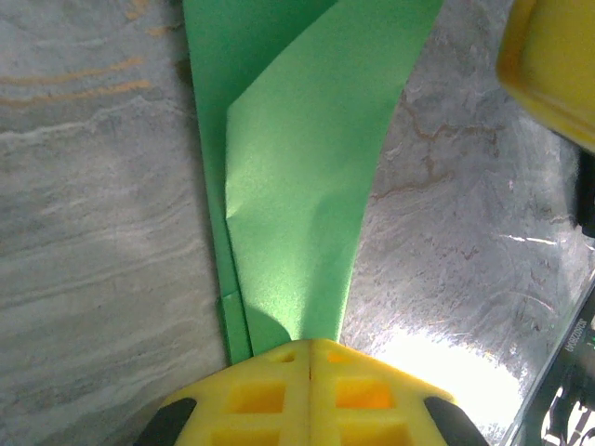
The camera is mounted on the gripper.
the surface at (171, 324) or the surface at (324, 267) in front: surface at (171, 324)
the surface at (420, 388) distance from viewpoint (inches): 2.6
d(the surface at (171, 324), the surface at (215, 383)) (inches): 0.5
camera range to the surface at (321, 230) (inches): 3.6
